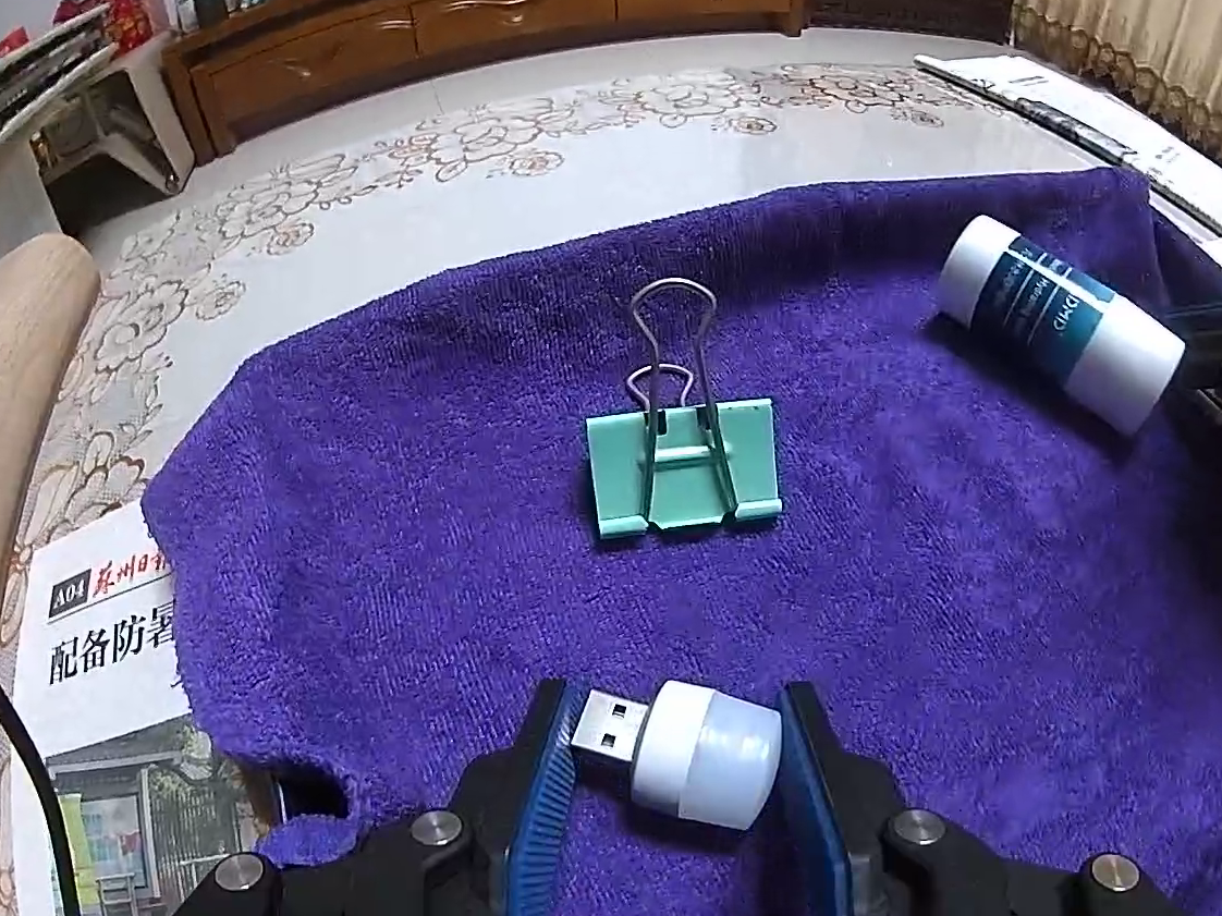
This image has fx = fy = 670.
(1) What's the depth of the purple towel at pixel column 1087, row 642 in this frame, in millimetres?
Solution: 134mm
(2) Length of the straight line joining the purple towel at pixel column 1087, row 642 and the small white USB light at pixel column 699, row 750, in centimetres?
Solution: 9.8cm
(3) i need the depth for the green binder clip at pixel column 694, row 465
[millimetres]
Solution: 145mm
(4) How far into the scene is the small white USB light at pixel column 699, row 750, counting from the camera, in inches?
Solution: 4.0in
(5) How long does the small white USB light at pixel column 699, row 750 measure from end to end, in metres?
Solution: 0.033m
